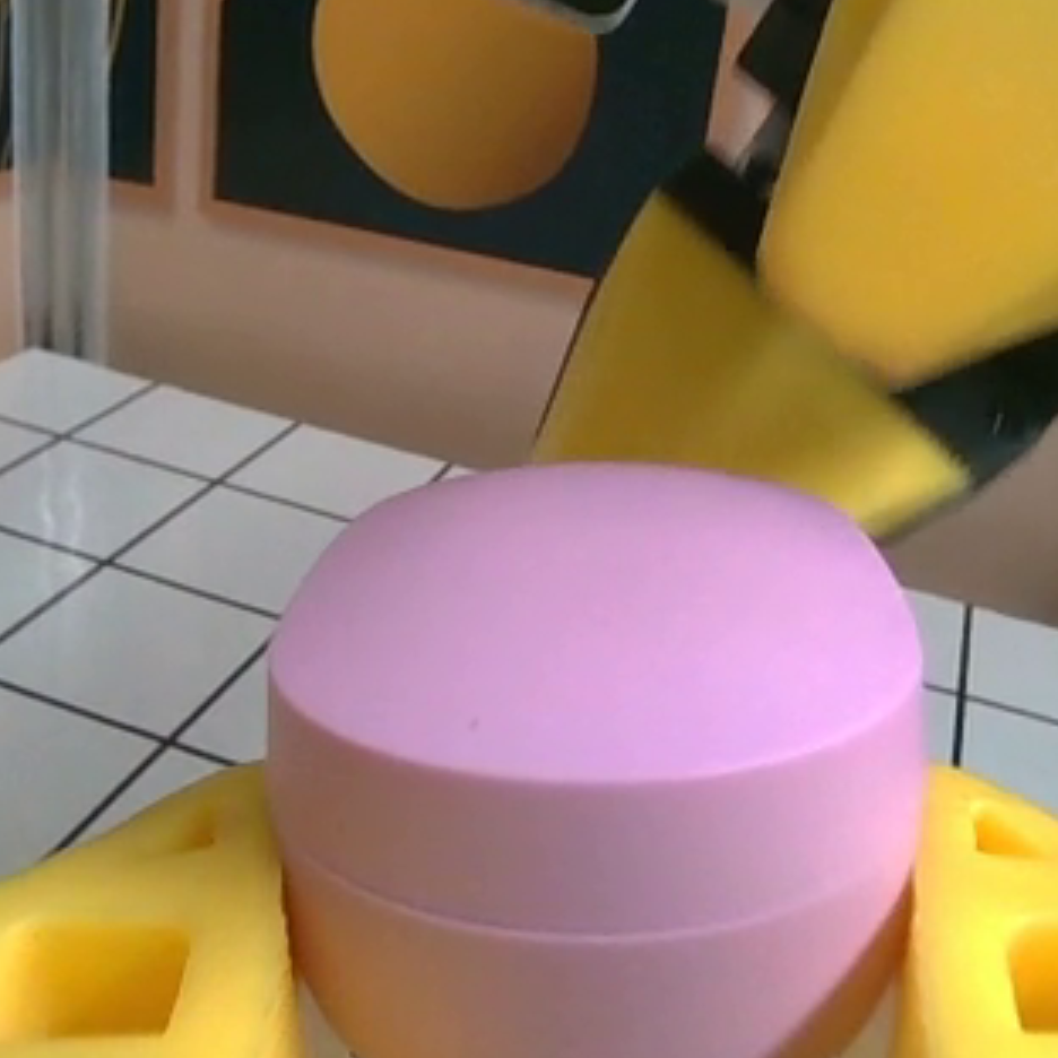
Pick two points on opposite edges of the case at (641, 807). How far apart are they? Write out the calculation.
Actual span: about 3.4 cm
Edges: (272, 807), (920, 807)
Span in the image = 920 - 272 = 648 px
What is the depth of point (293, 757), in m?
0.070
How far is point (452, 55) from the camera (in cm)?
78.2
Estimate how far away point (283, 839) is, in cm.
7.2
